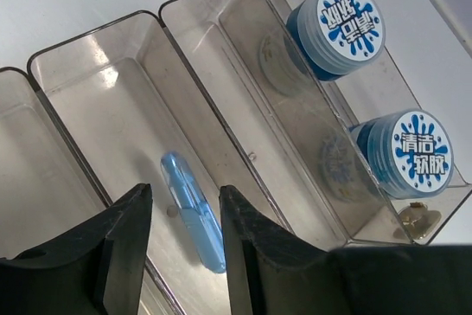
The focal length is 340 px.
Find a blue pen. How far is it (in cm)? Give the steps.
Position in the image: (196, 213)
Opposite edges: (168, 152), (223, 271)
Apparent span = sqrt((223 - 168)^2 + (271 - 152)^2) = 131 px
True span ≈ 8.9 cm
Distance from the camera = focal length * true span / apparent span = 340 * 8.9 / 131 = 23.1 cm
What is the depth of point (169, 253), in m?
0.232
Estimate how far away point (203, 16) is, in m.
0.263
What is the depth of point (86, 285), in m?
0.068
